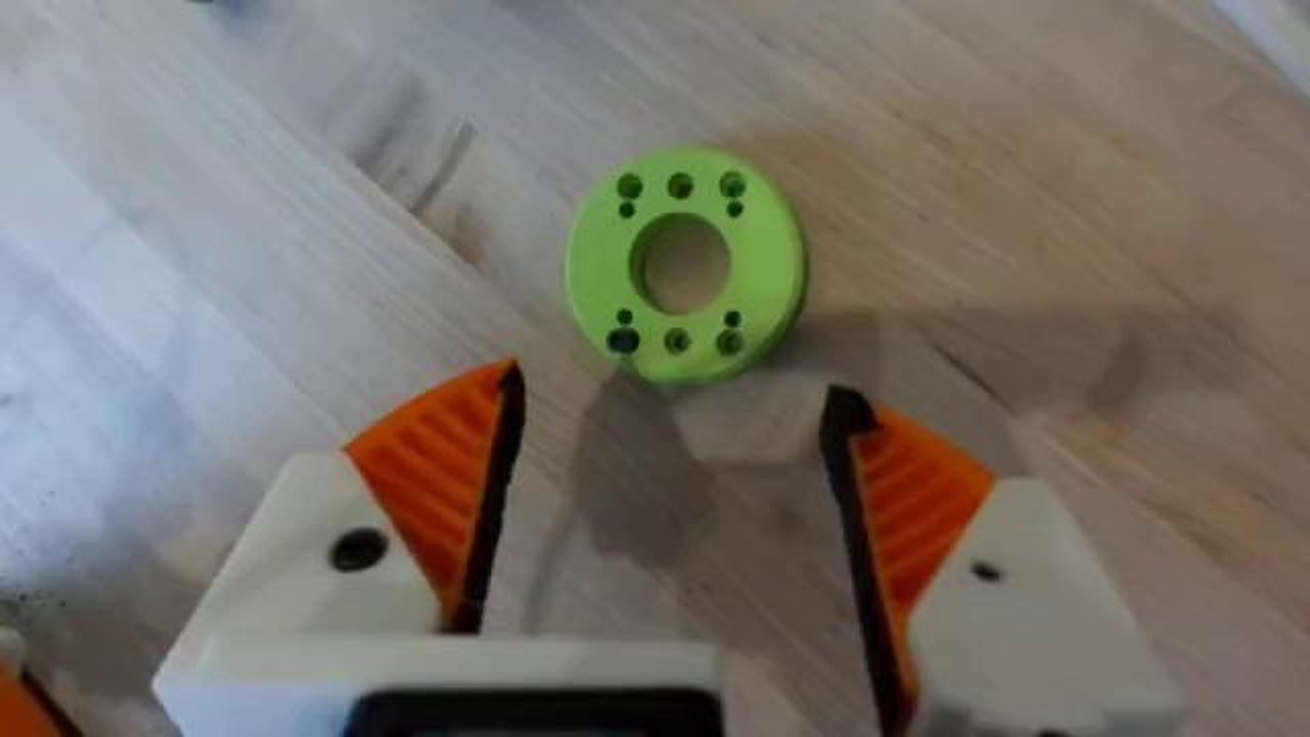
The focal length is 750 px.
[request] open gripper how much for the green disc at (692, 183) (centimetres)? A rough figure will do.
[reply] 9cm
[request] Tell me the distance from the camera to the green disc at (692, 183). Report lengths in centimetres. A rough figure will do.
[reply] 28cm
